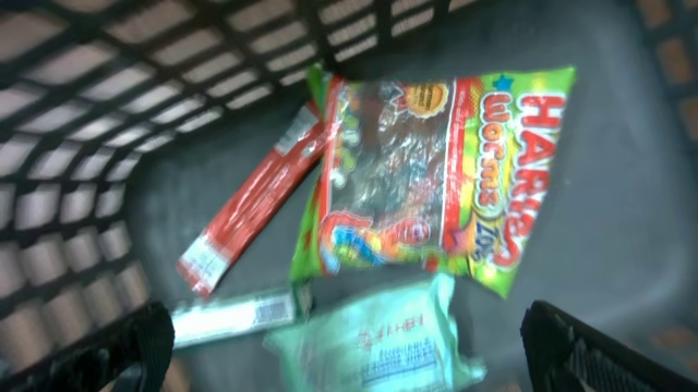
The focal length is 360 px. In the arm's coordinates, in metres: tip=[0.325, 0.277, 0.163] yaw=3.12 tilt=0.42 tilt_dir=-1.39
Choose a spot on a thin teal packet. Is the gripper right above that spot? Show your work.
Thin teal packet: at (376, 346)
Where the gripper would land: (364, 246)
Error right in the image ~ 0.008 m
Error up in the image ~ -0.064 m
Image right, in the arm's axes = (cos(yaw), sin(yaw)) = (cos(3.12), sin(3.12)) = (-1.000, 0.022)
Image up, in the arm's axes = (-sin(yaw), cos(yaw)) = (-0.022, -1.000)
Move = error right * image right + error up * image up = 0.008 * (-1.000, 0.022) + (-0.064) * (-0.022, -1.000) = (-0.007, 0.064) m
New position = tip + move = (0.325, 0.277) + (-0.007, 0.064) = (0.318, 0.341) m
Distance to move = sqrt((-0.007)**2 + 0.064**2) = 0.064 m
Lined up (within 0.02 m)? 0.064 >= 0.02, so no
